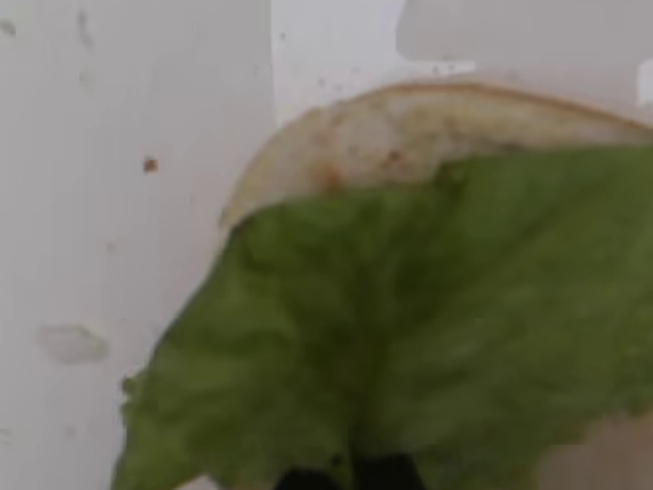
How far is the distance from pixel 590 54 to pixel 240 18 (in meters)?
0.054

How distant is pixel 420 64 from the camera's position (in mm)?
147

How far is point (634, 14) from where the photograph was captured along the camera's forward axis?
0.456ft

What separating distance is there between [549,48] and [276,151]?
1.71 inches

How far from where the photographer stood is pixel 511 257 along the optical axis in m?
0.122

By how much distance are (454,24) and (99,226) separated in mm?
67

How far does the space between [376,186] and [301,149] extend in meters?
0.013

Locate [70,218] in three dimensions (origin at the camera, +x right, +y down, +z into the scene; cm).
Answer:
(-4.3, -0.4, 16.5)

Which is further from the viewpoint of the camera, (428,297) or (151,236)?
(151,236)

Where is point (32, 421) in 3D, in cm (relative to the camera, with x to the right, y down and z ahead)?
(-5.2, 3.2, 17.4)

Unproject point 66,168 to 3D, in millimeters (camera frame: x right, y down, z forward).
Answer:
(-43, -13, 163)

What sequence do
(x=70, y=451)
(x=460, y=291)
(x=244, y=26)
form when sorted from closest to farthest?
(x=460, y=291) < (x=244, y=26) < (x=70, y=451)

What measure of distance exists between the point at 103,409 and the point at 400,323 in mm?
71

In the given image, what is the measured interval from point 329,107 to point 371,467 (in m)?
0.059

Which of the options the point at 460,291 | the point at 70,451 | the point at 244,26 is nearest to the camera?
the point at 460,291

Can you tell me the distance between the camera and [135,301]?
16.5 cm

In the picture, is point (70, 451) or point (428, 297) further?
point (70, 451)

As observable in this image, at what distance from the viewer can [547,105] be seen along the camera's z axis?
0.138m

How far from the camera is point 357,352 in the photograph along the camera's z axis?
122mm

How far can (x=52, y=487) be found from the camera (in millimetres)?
176

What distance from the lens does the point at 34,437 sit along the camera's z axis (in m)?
0.175

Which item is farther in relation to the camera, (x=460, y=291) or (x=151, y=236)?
(x=151, y=236)

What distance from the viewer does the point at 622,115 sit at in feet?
0.465
